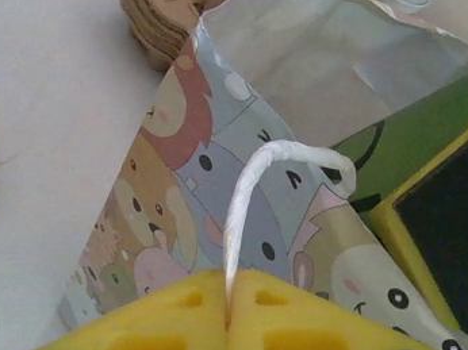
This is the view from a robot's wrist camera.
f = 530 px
(1) how much further does the gripper need to advance to be level with the paper bag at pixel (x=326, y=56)
[centimetres] A rough figure will do. Tell me briefly.
Solution: Estimated 17 cm.
(2) Give me the side offset to the paper bag, measured from the fingertips. [centimetres] A rough figure will do. Tell me briefly.
Solution: Something like 5 cm right.
